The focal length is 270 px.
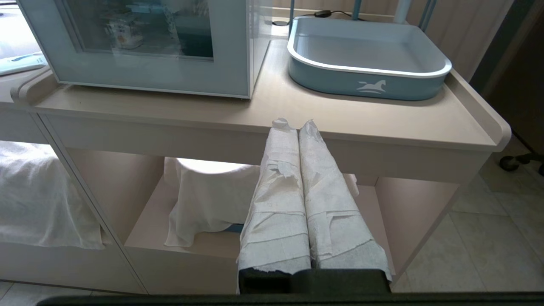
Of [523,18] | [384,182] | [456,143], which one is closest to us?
[456,143]

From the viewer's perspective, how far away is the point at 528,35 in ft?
6.313

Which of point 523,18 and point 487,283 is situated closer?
point 487,283

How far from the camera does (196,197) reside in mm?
777

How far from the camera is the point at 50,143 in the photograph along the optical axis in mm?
566

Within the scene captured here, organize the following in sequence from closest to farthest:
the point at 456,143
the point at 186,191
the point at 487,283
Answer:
the point at 456,143 → the point at 186,191 → the point at 487,283

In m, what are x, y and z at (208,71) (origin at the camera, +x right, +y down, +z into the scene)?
(-0.113, -0.145, 0.486)

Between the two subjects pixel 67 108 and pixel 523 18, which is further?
pixel 523 18

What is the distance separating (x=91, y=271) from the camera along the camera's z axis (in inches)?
38.17

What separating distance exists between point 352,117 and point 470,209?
1417 millimetres

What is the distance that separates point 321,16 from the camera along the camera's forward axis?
0.941 metres

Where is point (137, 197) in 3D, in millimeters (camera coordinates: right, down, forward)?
(-434, 142, 878)

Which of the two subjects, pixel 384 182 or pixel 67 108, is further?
pixel 384 182

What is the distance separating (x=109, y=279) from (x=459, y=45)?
1.555 m

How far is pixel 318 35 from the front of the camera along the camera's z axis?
80.7 centimetres

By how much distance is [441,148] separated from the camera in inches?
18.82

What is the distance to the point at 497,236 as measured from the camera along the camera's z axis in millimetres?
1380

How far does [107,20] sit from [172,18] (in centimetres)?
11.2

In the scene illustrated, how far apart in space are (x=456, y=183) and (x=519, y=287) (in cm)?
111.4

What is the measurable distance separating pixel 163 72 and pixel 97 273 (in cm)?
86.6

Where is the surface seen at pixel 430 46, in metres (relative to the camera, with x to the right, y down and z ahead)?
(0.379, -0.255, 0.654)

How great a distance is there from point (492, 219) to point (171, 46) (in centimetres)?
175.2

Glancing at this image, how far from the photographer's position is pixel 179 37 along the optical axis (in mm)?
454
